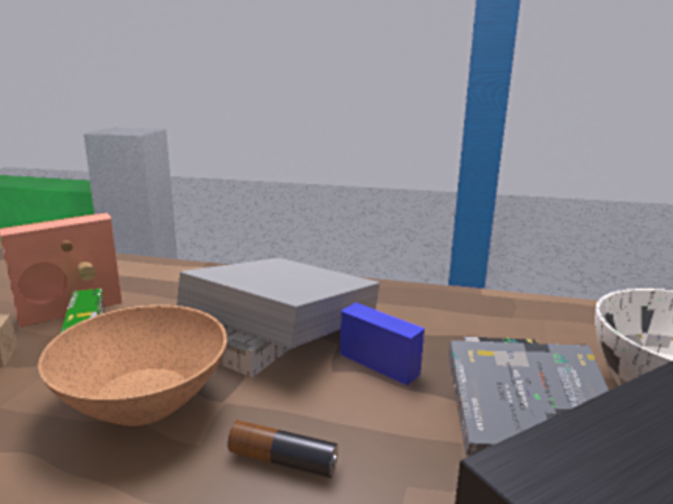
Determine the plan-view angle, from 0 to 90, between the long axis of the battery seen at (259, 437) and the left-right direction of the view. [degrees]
16 deg
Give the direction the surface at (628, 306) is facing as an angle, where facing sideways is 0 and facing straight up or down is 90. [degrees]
12 deg
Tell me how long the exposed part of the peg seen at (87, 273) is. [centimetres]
1.3 centimetres
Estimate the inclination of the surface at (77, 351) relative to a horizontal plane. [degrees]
57 deg
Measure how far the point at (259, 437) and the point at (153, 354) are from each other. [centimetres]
14.4 centimetres
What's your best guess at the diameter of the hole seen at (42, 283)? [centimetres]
4.3 centimetres
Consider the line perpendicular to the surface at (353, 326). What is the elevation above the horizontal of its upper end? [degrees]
1 deg
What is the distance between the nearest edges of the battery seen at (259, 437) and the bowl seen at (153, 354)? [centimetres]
3.5 centimetres
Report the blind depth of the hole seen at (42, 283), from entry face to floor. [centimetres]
0.8 centimetres
